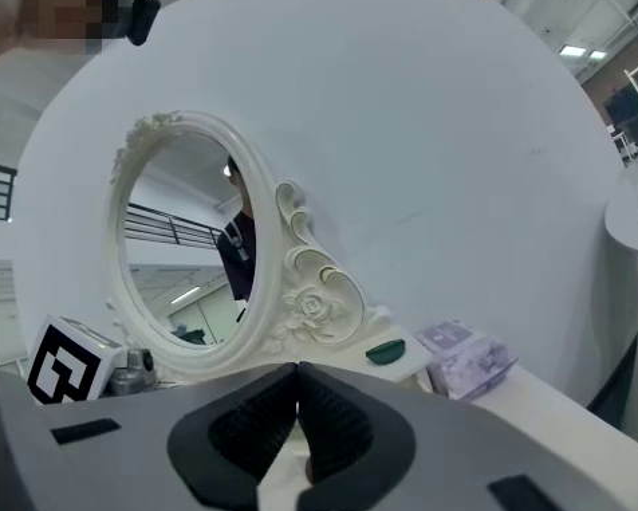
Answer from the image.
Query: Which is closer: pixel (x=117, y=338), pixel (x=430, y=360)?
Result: Pixel (x=430, y=360) is closest.
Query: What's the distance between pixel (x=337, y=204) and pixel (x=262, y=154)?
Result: I'd say 186 millimetres.
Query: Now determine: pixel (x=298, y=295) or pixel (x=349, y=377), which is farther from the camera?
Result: Pixel (x=298, y=295) is the farther one.
